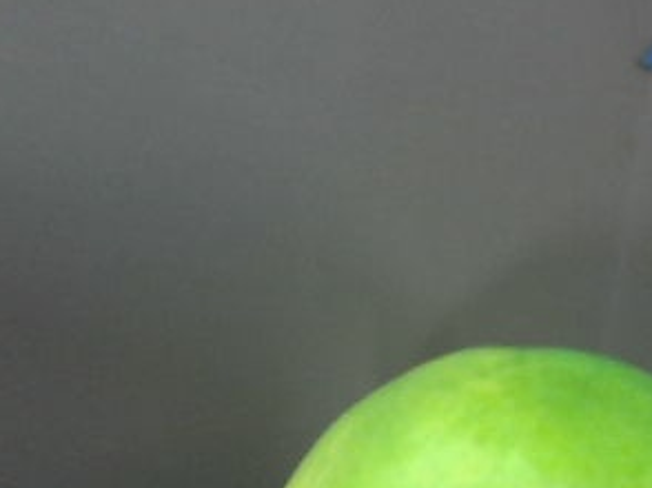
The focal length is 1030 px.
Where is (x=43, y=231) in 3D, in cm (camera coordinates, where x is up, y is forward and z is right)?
(0.2, 19.2, -5.0)

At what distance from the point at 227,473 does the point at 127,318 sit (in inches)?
1.37

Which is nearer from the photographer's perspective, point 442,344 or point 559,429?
point 559,429

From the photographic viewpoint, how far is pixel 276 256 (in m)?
0.191

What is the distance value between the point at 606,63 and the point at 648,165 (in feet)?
0.067

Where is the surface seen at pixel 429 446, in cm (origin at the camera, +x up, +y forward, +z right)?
(-2.9, 14.3, 1.4)

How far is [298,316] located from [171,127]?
4.1 centimetres

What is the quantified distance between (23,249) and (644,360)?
117mm

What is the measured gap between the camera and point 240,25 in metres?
0.186

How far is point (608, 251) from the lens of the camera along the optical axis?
7.47 inches

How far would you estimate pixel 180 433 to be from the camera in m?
0.197

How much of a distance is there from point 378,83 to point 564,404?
7.1cm

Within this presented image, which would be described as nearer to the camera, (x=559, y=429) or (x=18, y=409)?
(x=559, y=429)

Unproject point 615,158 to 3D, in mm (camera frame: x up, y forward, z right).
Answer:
(16, 187, 54)

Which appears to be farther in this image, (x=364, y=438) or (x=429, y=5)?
(x=429, y=5)

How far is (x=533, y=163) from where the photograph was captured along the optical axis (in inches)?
7.39

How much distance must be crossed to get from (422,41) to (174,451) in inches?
3.51

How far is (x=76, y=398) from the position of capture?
196mm

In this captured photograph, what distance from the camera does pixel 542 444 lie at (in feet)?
0.461

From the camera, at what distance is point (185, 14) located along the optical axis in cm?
18.6

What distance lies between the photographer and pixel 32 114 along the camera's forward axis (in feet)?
0.620
